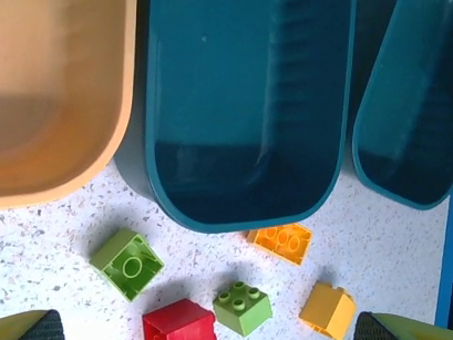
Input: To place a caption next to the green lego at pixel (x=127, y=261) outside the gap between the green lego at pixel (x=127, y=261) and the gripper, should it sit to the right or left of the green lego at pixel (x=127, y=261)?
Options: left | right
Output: left
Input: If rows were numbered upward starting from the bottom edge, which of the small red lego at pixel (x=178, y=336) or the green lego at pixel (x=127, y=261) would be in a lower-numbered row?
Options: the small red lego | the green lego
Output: the small red lego
